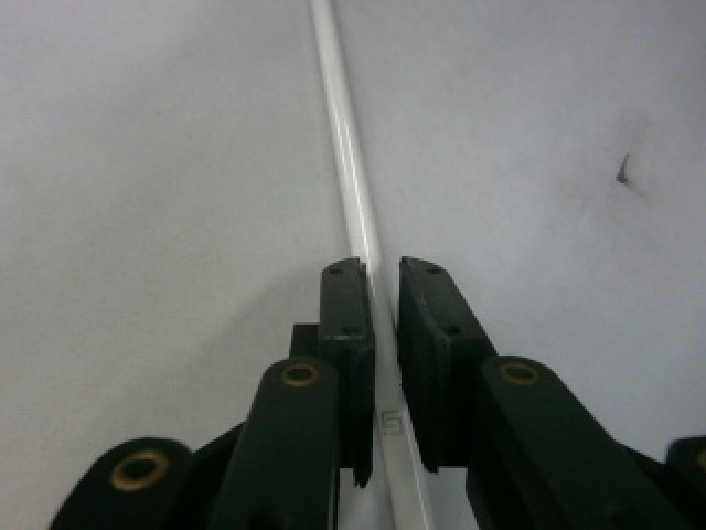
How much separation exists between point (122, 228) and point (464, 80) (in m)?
0.099

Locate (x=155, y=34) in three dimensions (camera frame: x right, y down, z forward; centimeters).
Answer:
(-5.4, -6.4, 13.0)

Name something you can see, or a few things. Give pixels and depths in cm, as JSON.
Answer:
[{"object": "stick", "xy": [349, 155], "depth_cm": 12.4}]

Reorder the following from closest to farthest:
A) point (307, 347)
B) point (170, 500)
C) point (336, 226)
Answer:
point (170, 500)
point (307, 347)
point (336, 226)

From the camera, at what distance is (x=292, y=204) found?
0.392ft

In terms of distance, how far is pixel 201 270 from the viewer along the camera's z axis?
113mm

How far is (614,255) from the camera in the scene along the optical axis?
123 millimetres

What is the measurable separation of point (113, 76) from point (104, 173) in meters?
0.029

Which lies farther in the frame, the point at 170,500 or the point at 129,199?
the point at 129,199

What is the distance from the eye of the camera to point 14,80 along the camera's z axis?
122mm

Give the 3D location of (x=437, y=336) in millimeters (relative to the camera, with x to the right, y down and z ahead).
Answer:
(13, 11, 74)

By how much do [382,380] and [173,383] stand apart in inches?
1.89

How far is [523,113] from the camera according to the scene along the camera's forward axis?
5.21 inches

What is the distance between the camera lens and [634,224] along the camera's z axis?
0.413ft

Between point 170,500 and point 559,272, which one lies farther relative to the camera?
point 559,272

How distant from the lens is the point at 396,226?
11.6 cm

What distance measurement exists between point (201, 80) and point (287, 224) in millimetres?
47

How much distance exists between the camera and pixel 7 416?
0.329ft
